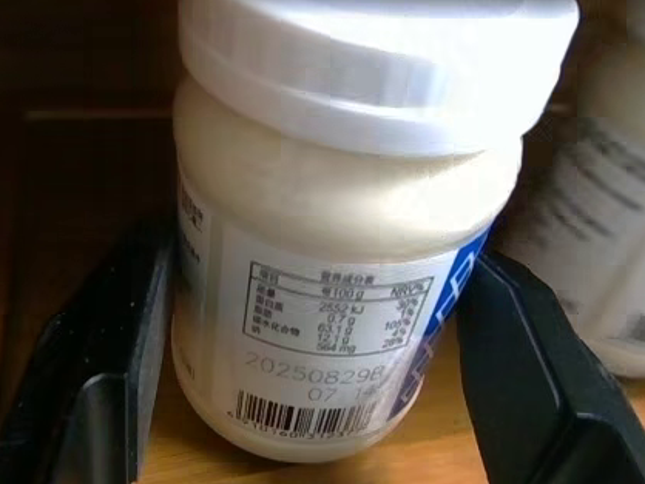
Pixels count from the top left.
[INFO] line length pixel (221, 182) to pixel (614, 347) (cm): 10.5
[INFO] line length pixel (409, 168) to pixel (608, 87) (cm): 7.1
[INFO] line length pixel (577, 433) to pixel (62, 364) (cm): 5.9
[INFO] farther from viewpoint pixel (614, 347) vs pixel (577, 433): pixel (614, 347)
